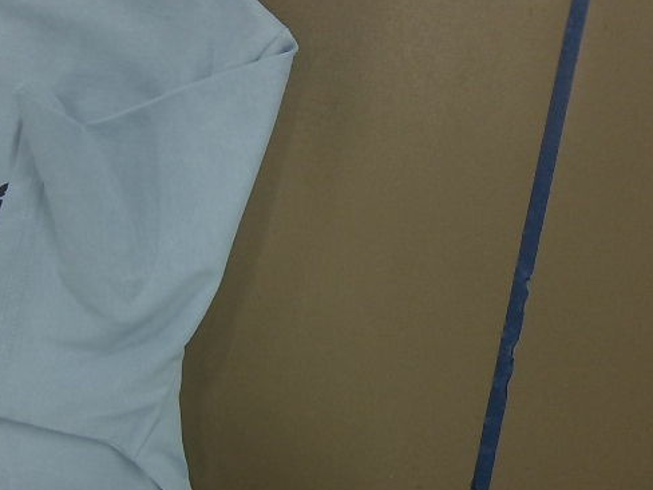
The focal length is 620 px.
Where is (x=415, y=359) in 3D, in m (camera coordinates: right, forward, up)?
(0.049, 0.342, -0.063)

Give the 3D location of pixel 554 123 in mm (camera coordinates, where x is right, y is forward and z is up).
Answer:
(127, 354, 67)

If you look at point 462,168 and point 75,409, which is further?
point 462,168

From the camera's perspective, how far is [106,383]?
0.316 metres

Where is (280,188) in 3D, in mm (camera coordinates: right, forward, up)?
(-25, 338, 31)

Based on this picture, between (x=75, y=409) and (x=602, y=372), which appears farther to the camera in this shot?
(x=602, y=372)

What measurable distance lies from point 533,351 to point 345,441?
0.378 ft

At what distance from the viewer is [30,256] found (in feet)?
1.050

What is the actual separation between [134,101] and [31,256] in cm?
9.9

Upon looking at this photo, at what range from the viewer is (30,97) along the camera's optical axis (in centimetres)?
32.2

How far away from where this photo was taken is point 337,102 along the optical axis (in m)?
0.342

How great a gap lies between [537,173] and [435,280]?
83 mm

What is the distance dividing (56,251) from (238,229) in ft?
0.318

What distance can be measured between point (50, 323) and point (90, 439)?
65 millimetres

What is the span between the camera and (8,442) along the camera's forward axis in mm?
314

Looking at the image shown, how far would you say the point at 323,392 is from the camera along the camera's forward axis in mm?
336

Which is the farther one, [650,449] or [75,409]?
[650,449]

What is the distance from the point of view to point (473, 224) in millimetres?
348

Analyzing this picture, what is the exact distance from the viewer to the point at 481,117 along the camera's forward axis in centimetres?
35.0

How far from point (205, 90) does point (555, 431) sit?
26.8 cm

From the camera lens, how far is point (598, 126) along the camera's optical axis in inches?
14.04
